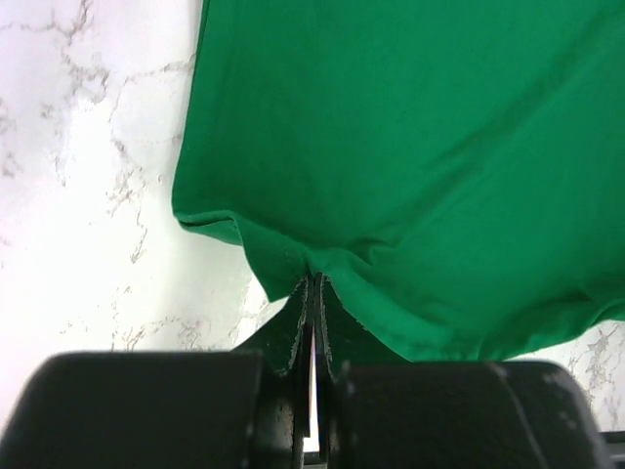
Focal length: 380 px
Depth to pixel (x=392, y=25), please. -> 227 mm.
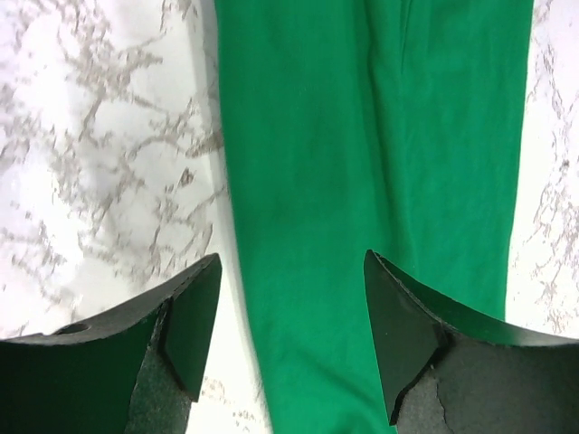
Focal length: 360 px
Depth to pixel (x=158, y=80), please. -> 151 mm.
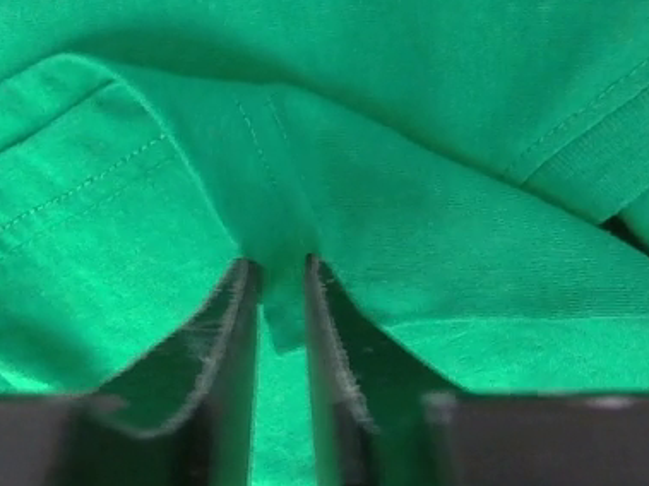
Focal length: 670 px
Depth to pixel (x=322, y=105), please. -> 134 mm.
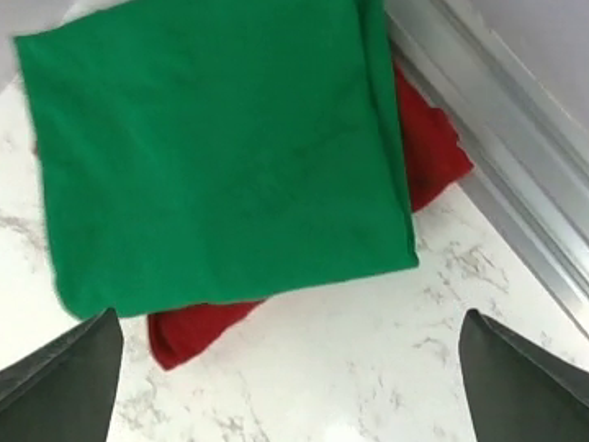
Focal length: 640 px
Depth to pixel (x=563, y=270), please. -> 350 mm.
